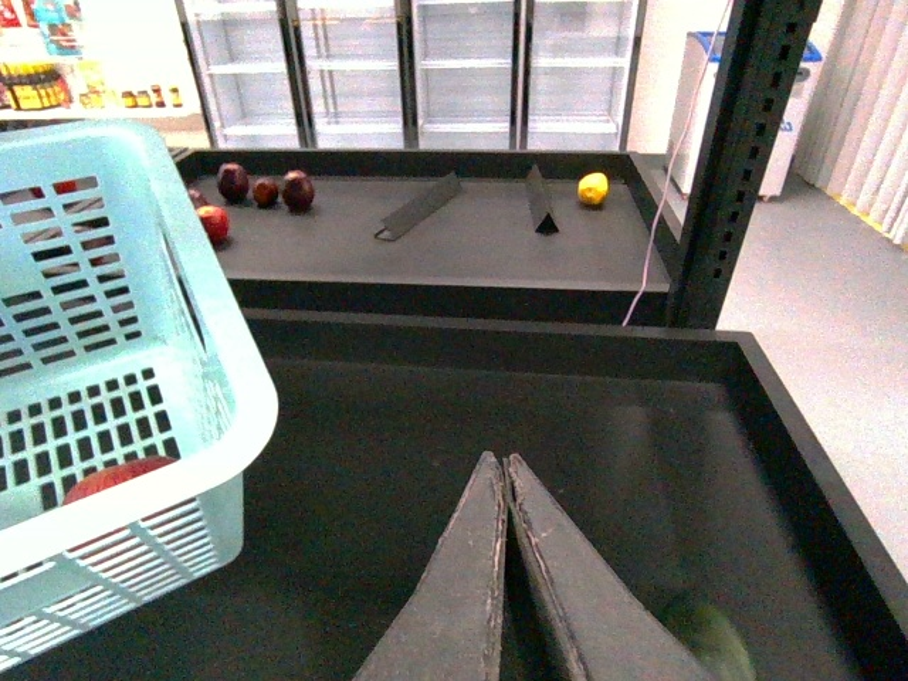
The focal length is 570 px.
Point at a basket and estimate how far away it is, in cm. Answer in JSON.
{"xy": [214, 356], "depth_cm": 25.4}
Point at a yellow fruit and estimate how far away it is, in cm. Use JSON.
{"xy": [592, 189], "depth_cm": 125.0}
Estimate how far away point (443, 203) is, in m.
1.298
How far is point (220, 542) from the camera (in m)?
0.300
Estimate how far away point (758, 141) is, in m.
0.602
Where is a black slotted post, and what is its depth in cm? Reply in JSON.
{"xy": [738, 158], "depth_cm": 61.3}
